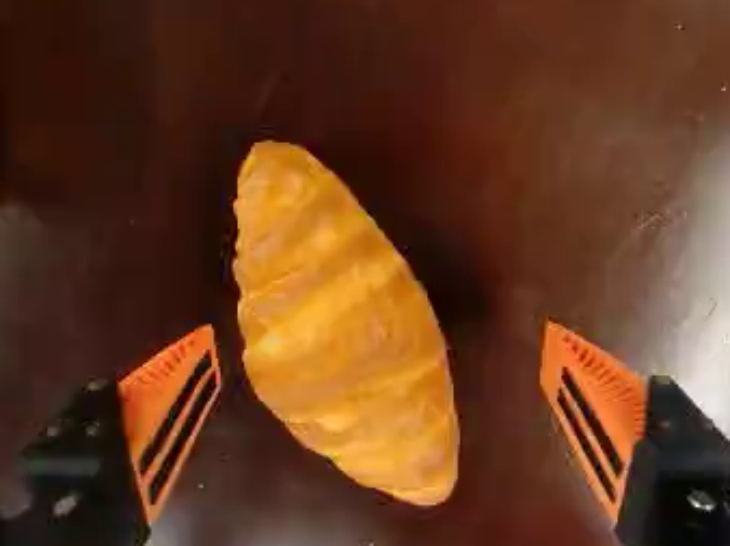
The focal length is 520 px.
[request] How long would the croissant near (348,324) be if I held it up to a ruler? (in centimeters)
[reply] Tip to tip, the croissant near (348,324) measures about 11.3 cm.
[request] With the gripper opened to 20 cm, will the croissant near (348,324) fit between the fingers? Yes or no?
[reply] yes
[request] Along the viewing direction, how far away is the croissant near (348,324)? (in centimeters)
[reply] The camera is separated from the croissant near (348,324) by 15.9 cm.
